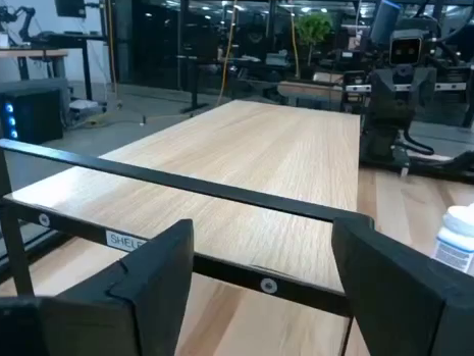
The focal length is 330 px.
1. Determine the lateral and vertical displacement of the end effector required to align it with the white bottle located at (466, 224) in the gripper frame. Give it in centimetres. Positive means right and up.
(+23.1, -10.8)
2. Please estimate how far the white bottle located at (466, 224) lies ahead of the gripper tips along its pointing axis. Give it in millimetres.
205
